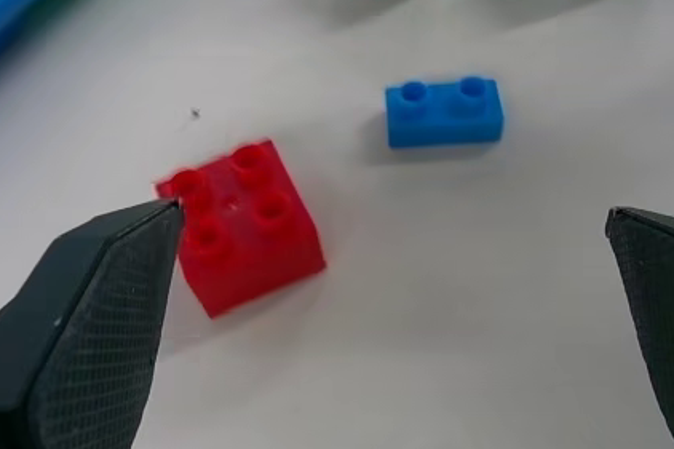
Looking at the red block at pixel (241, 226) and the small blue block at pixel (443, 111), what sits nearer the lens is the red block.
